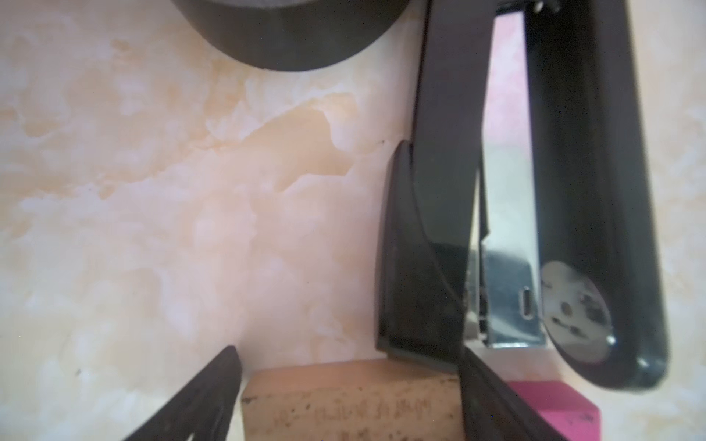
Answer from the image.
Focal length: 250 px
the black stapler at (573, 191) z-depth (centimetres): 6.8
the pink block at (553, 404) z-depth (centimetres): 8.5
lens-to-tape roll at (290, 34) distance (centimetres): 7.8
the plain wood block at (351, 401) distance from lens (centimetres): 8.3
the spot at (158, 352) depth (centimetres): 9.9
the spot at (102, 169) camera distance (centimetres): 9.8
